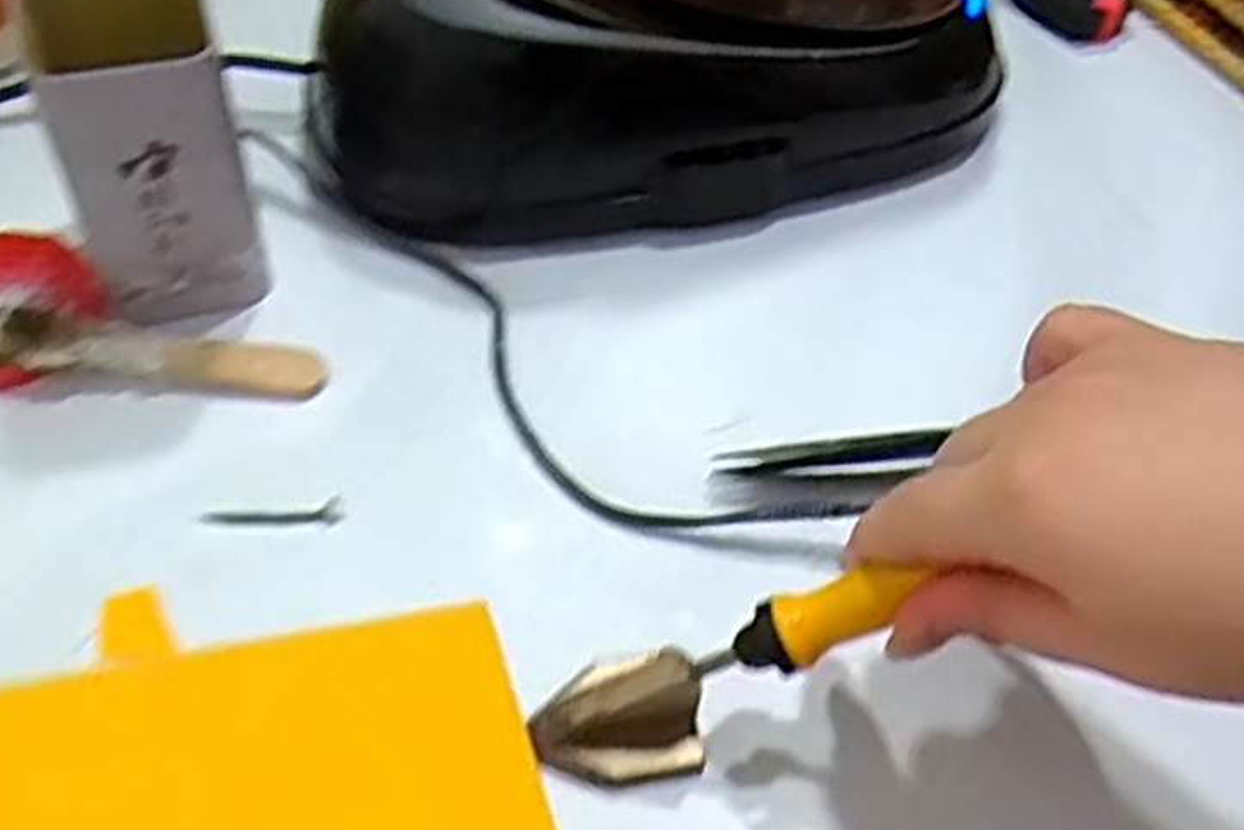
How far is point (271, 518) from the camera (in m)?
0.393
